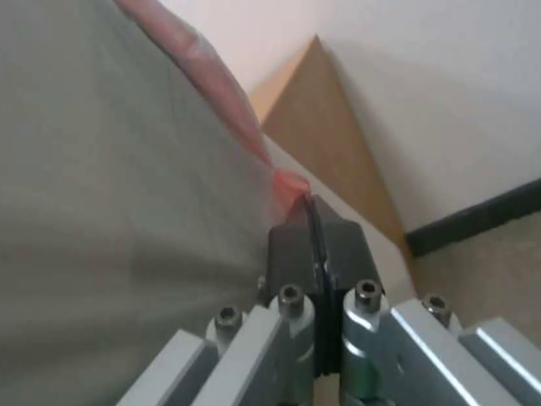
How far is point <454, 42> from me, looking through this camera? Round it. 52 cm
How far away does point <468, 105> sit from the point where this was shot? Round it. 55 cm
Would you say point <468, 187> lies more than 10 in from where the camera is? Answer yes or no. yes
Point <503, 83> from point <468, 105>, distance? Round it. 6 cm
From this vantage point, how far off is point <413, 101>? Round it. 58 cm
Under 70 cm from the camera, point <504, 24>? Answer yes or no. yes
